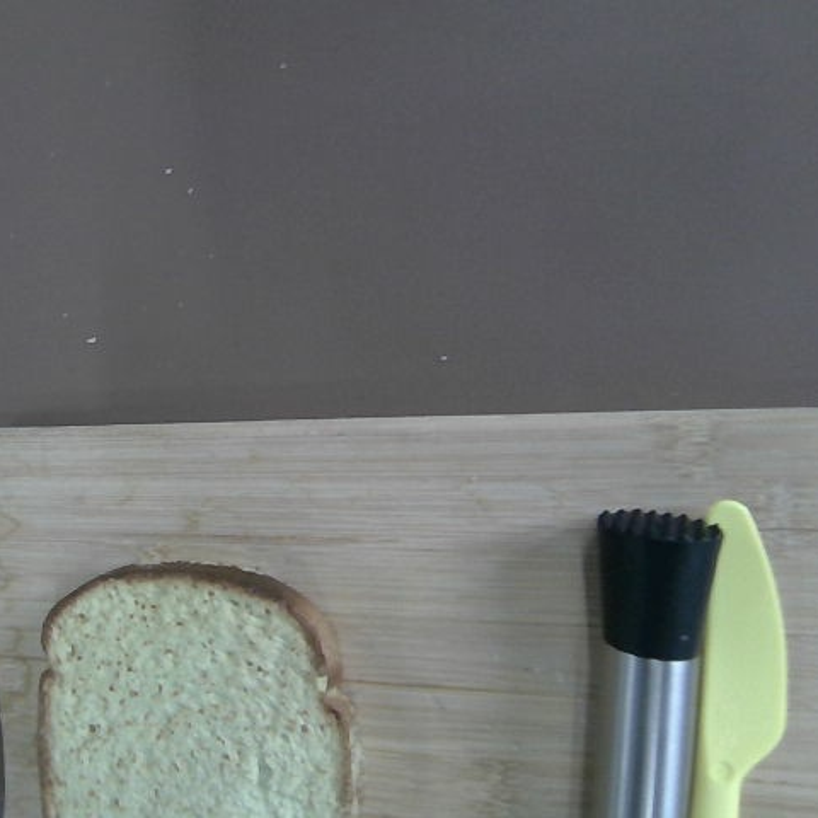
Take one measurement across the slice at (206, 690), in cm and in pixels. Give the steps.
Real size ≈ 10.5 cm
Edges: (41, 690), (336, 690)
Apparent size = 336 − 41 = 295 px
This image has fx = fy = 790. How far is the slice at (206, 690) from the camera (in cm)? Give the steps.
Depth = focal length × real size ÷ apparent size = 790 × 10.5 ÷ 295 = 28.1 cm
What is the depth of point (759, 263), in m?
0.24
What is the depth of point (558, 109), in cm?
25.6
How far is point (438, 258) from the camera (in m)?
0.27
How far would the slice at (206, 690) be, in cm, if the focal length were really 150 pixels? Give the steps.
Depth = focal length × real size ÷ apparent size = 150 × 10.5 ÷ 295 = 5.3 cm
